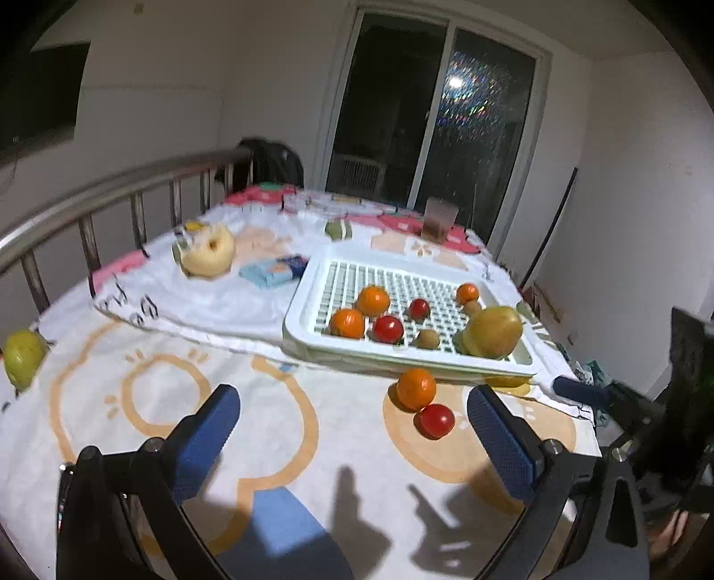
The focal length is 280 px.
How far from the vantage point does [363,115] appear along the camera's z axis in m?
1.784

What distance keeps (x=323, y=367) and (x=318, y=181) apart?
211.0cm

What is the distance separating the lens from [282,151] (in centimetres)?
97.4

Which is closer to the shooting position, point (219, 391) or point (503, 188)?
point (219, 391)

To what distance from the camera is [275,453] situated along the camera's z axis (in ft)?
0.625

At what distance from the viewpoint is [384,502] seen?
172mm

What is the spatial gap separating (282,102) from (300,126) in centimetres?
28.2

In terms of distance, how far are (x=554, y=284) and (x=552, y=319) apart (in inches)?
11.41

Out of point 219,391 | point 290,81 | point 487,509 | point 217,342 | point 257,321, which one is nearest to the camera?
point 219,391

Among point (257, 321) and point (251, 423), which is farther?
point (257, 321)

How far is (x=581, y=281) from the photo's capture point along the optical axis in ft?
4.563

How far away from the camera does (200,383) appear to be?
22.3cm

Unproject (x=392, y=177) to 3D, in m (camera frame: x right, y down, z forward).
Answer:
(0.320, -1.050, 2.035)

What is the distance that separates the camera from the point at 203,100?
1443mm

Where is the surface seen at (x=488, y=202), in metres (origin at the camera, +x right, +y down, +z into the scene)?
(1.105, -0.849, 1.915)

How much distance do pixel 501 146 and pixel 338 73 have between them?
138.6cm

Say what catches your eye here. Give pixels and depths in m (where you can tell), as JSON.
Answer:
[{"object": "red tomato", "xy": [435, 420], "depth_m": 0.223}, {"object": "pale apple", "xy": [210, 257], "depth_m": 0.341}, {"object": "green pear", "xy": [22, 357]}, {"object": "blue packet", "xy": [275, 270], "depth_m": 0.382}, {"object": "white slotted tray", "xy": [304, 304], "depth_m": 0.305}, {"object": "metal railing", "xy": [112, 188]}]

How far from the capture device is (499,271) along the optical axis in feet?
2.077
